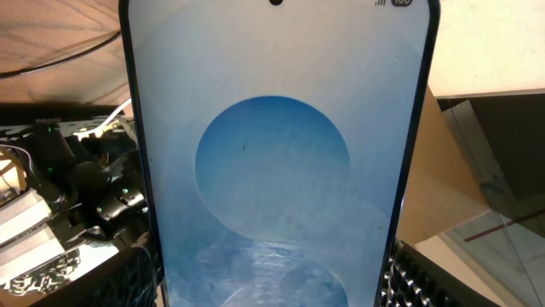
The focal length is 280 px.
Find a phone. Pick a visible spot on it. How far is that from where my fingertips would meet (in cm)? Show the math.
Where the fingertips would meet: pixel (272, 251), depth ≈ 9.5 cm
Phone: pixel (277, 83), depth ≈ 7.4 cm
Forward = object depth - fingertip depth = 7.4 - 9.5 = -2.1 cm
Right of the fingertips ≈ 0.2 cm
Down from the fingertips ≈ -5.2 cm
Total distance = sqrt(forward^2 + right^2 + down^2) = sqrt((-2.1)^2 + 0.2^2 + (-5.2)^2) = 5.6 cm
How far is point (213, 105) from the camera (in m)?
0.076
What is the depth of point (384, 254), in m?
0.091
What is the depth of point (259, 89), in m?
0.074
